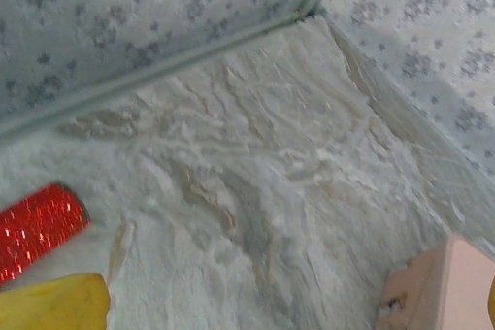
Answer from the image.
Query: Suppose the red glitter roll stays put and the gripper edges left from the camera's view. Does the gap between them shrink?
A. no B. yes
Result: B
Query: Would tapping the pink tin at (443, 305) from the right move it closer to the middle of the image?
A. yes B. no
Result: A
